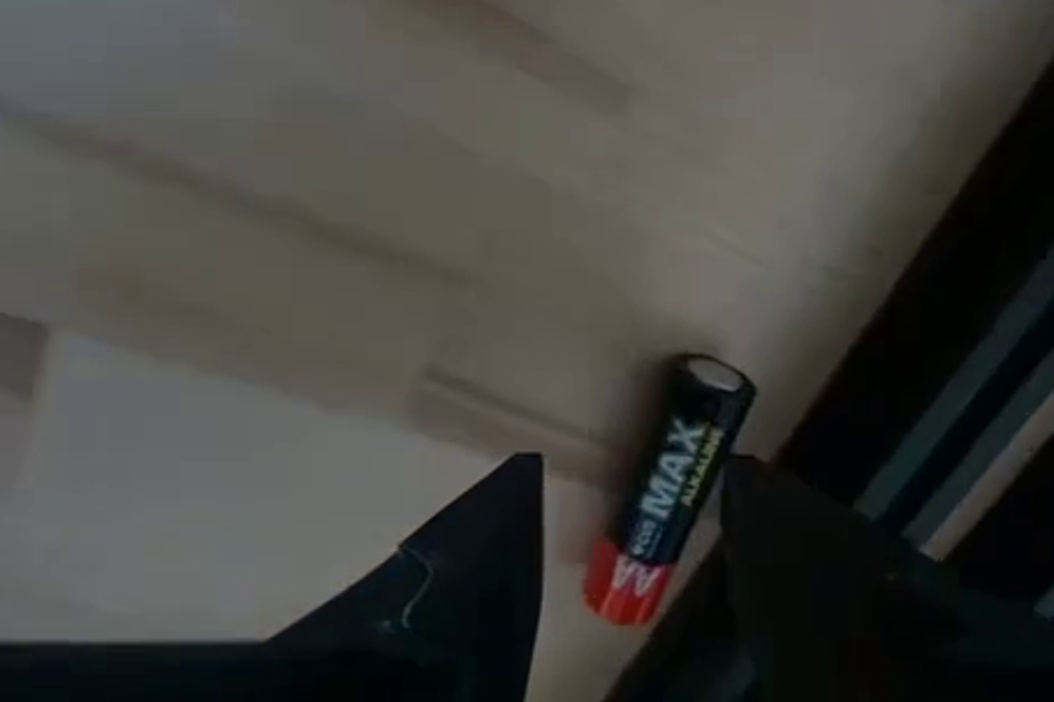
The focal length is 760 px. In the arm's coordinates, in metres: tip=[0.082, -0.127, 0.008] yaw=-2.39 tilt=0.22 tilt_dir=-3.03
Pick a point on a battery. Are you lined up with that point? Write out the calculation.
Battery: at (707, 388)
Spot straight below the gripper: (599, 407)
Gap right in the picture ~ 0.017 m
Gap up in the picture ~ 0.006 m
Picture right, in the arm's axes = (cos(yaw), sin(yaw)) = (cos(-2.39), sin(-2.39)) = (-0.731, -0.683)
Picture up, in the arm's axes = (-sin(yaw), cos(yaw)) = (0.683, -0.731)
Move = gap right * picture right + gap up * picture up = 0.017 * (-0.731, -0.683) + 0.006 * (0.683, -0.731) = (-0.008, -0.016) m
Goal = tip + move = (0.082, -0.127) + (-0.008, -0.016) = (0.074, -0.143) m
Length of the move = sqrt((-0.008)**2 + (-0.016)**2) = 0.018 m
Lined up (within 0.02 m)? 0.018 < 0.02, so yes
